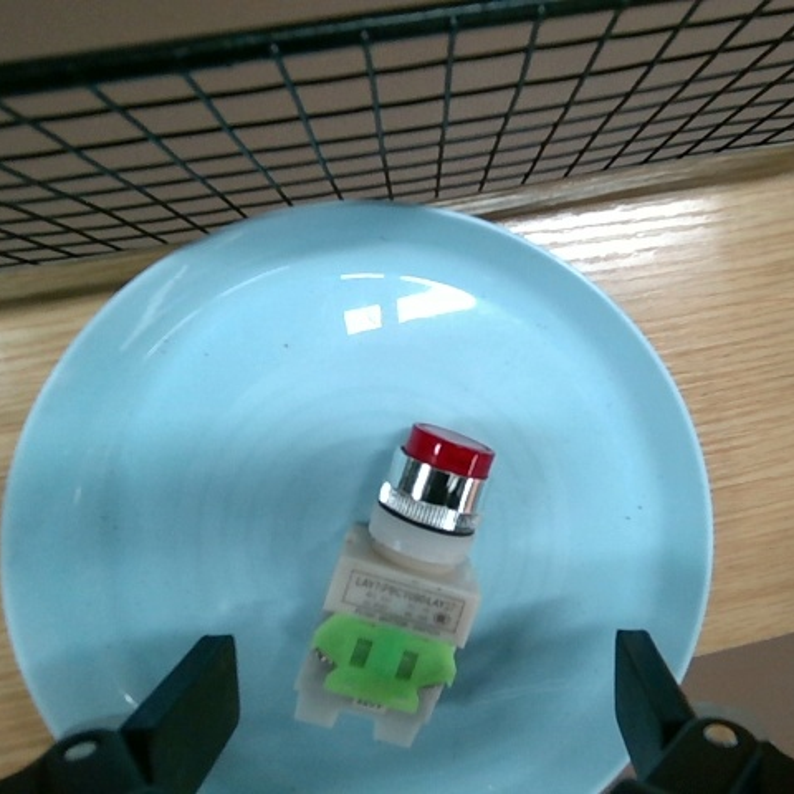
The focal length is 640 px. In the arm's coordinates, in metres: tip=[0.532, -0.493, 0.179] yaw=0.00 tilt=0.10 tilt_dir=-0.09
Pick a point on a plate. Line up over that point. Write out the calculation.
Plate: pixel (209, 439)
Where the gripper would land: (430, 646)
Error right in the image ≈ -0.058 m
Error up in the image ≈ 0.052 m
Image right, in the arm's axes = (cos(yaw), sin(yaw)) = (cos(0.00), sin(0.00)) = (1.000, 0.000)
Image up, in the arm's axes = (-sin(yaw), cos(yaw)) = (0.000, 1.000)
Move = error right * image right + error up * image up = -0.058 * (1.000, 0.000) + 0.052 * (0.000, 1.000) = (-0.058, 0.052) m
New position = tip + move = (0.532, -0.493) + (-0.058, 0.052) = (0.474, -0.441) m
Length of the move = sqrt((-0.058)^2 + 0.052^2) = 0.078 m
Lined up to begin with (within 0.02 m)? 0.078 >= 0.02, so no
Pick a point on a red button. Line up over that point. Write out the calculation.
Red button: pixel (440, 447)
Where the gripper would land: (430, 646)
Error right in the image ≈ 0.005 m
Error up in the image ≈ 0.051 m
Image right, in the arm's axes = (cos(yaw), sin(yaw)) = (cos(0.00), sin(0.00)) = (1.000, 0.000)
Image up, in the arm's axes = (-sin(yaw), cos(yaw)) = (0.000, 1.000)
Move = error right * image right + error up * image up = 0.005 * (1.000, 0.000) + 0.051 * (0.000, 1.000) = (0.005, 0.051) m
New position = tip + move = (0.532, -0.493) + (0.005, 0.051) = (0.537, -0.442) m
Length of the move = sqrt(0.005^2 + 0.051^2) = 0.051 m
Lined up to begin with (within 0.02 m)? 0.051 >= 0.02, so no
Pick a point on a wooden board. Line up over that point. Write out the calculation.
Wooden board: pixel (717, 248)
Where the gripper would land: (430, 646)
Error right in the image ≈ 0.090 m
Error up in the image ≈ 0.103 m
Image right, in the arm's axes = (cos(yaw), sin(yaw)) = (cos(0.00), sin(0.00)) = (1.000, 0.000)
Image up, in the arm's axes = (-sin(yaw), cos(yaw)) = (0.000, 1.000)
Move = error right * image right + error up * image up = 0.090 * (1.000, 0.000) + 0.103 * (0.000, 1.000) = (0.090, 0.103) m
New position = tip + move = (0.532, -0.493) + (0.090, 0.103) = (0.622, -0.390) m
Length of the move = sqrt(0.090^2 + 0.103^2) = 0.137 m
Lined up to begin with (within 0.02 m)? 0.137 >= 0.02, so no
